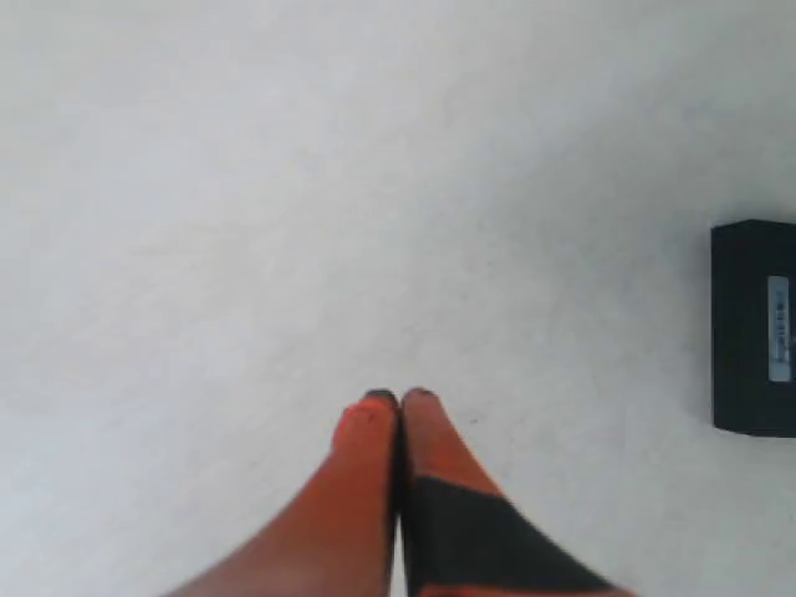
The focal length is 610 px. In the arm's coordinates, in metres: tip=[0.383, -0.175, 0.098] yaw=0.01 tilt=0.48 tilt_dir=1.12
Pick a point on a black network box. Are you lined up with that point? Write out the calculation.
Black network box: at (753, 251)
Going straight down, the gripper lands at: (332, 375)
Gap right in the image ≈ 0.161 m
Gap up in the image ≈ 0.048 m
Image right, in the arm's axes = (cos(yaw), sin(yaw)) = (cos(0.01), sin(0.01)) = (1.000, 0.010)
Image up, in the arm's axes = (-sin(yaw), cos(yaw)) = (-0.010, 1.000)
Move = gap right × image right + gap up × image up = 0.161 × (1.000, 0.010) + 0.048 × (-0.010, 1.000) = (0.161, 0.050) m
Target = tip + move = (0.383, -0.175) + (0.161, 0.050) = (0.544, -0.125) m
Distance to move = √(0.161² + 0.050²) = 0.169 m
Lined up (within 0.02 m)? 0.169 ≥ 0.02, so no
